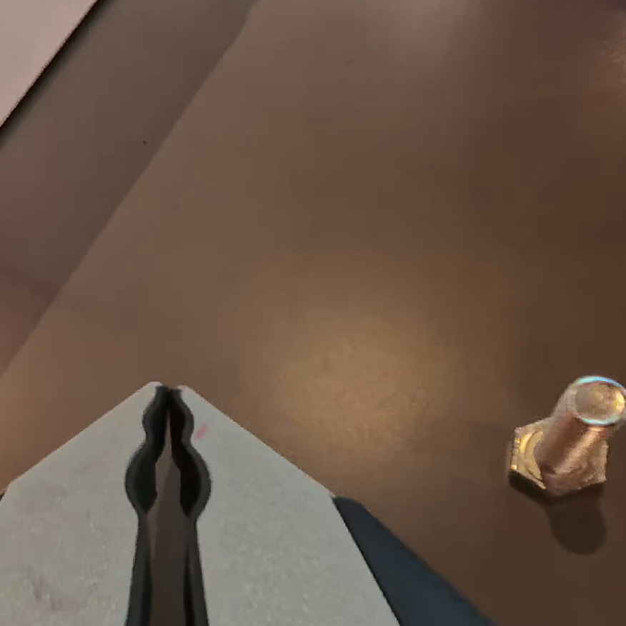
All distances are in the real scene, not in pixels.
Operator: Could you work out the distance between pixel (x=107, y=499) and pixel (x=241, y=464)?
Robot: approx. 0.025 meters
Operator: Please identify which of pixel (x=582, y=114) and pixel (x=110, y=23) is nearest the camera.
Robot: pixel (x=582, y=114)
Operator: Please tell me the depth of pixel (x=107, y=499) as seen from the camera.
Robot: approx. 0.085 meters
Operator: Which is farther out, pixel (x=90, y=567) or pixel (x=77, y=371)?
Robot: pixel (x=77, y=371)
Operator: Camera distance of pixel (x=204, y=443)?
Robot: approx. 0.105 meters
